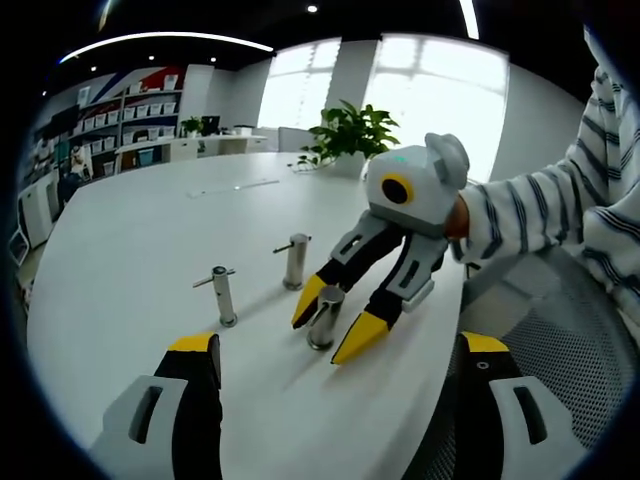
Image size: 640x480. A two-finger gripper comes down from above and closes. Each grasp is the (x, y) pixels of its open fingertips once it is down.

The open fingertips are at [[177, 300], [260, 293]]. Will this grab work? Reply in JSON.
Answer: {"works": true}

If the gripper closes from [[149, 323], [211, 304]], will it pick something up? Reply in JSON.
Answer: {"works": false, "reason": "finger_hits_object"}

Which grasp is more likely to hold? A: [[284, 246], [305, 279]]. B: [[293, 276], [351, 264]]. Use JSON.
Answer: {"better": "A", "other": "slips"}

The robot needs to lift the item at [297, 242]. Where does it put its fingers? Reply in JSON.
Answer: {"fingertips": [[252, 266], [318, 257]]}

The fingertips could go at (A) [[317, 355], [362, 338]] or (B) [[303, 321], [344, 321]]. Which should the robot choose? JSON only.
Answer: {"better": "B", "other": "misses"}

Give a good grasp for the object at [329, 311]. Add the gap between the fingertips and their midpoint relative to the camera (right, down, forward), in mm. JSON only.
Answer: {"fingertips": [[315, 301], [335, 339]], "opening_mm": 43, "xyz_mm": [-8, 62, 170]}

